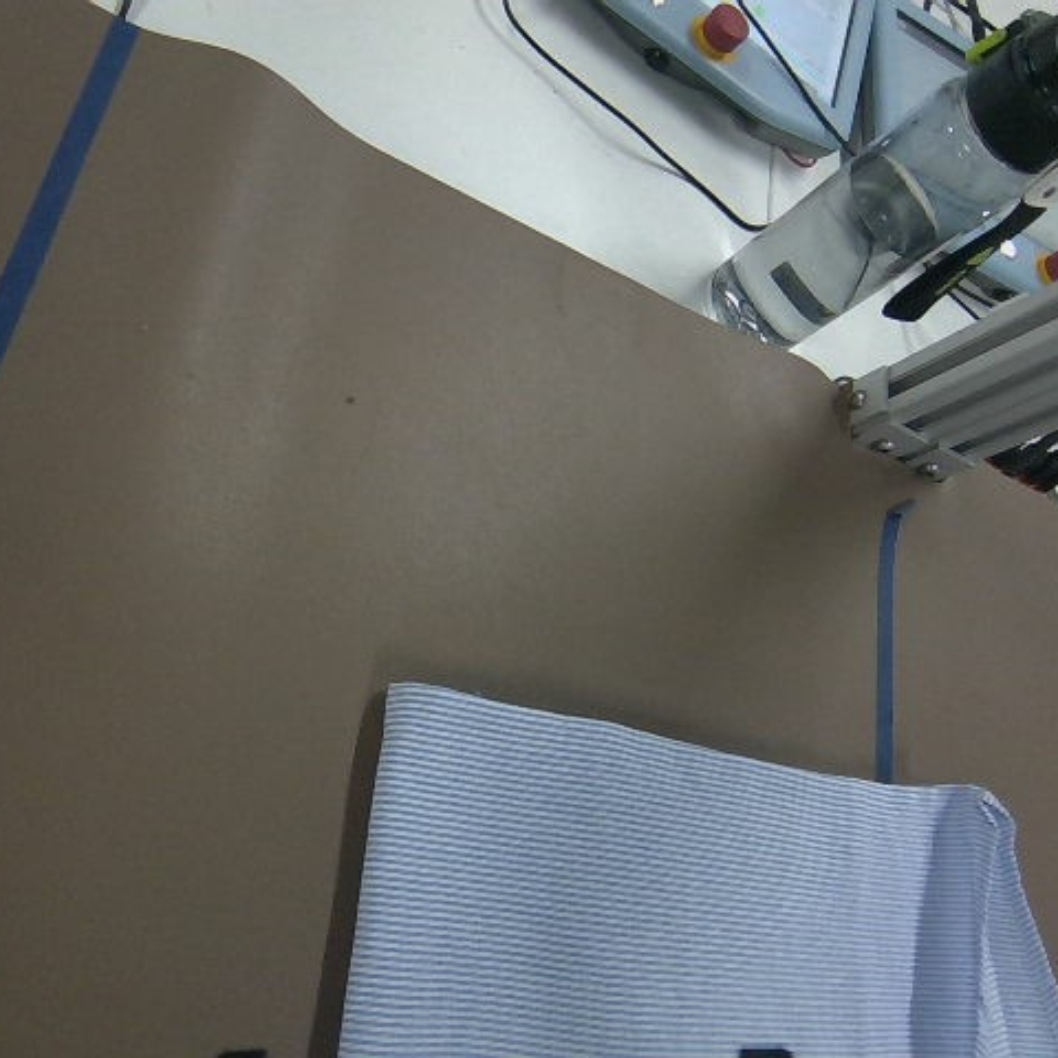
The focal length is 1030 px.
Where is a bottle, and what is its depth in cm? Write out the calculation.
Position in the image: (962, 159)
Endpoints: (884, 135), (962, 234)
Size in pixels = sqrt((962 - 884)^2 + (234 - 135)^2) = 126 px
Physical size: about 6.7 cm
Depth = focal length * physical size / size in pixels = 1030 * 6.7 / 126 = 54.8 cm
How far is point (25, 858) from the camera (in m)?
0.289
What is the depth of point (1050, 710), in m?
0.518
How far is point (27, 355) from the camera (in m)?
0.332
